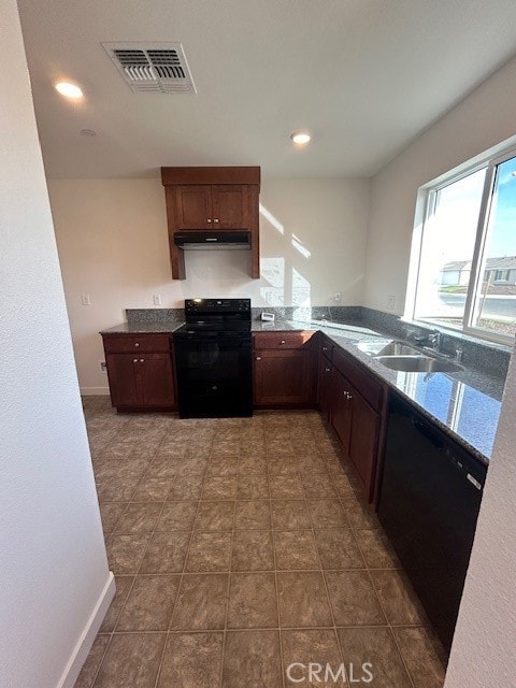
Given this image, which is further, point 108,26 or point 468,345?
point 468,345

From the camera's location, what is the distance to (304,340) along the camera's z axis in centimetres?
281

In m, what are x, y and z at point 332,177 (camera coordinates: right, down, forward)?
(0.82, -1.81, 3.06)

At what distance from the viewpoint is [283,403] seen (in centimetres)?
296

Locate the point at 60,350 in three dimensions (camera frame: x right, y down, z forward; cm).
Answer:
(-68, 2, 96)

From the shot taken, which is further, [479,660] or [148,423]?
[148,423]

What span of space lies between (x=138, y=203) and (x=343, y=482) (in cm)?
335

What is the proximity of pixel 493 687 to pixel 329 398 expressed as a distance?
200 cm

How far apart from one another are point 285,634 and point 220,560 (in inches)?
16.9

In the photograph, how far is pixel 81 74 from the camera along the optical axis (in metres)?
1.52

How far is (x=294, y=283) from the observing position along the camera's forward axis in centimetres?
328

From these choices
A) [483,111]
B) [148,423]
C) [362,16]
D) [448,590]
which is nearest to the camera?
[448,590]

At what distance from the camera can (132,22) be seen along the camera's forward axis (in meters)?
1.23

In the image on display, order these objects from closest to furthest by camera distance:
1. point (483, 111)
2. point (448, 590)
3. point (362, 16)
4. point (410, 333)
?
point (448, 590) < point (362, 16) < point (483, 111) < point (410, 333)

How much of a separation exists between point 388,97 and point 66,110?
2.06m

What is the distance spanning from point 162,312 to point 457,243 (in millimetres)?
2896

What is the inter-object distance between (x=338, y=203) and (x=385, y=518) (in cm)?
299

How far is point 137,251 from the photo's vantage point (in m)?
3.17

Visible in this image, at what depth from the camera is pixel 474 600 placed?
58cm

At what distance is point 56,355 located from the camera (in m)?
0.94

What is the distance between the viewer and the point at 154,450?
2.37 metres

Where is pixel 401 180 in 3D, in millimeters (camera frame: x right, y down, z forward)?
(1284, -1466, 2510)
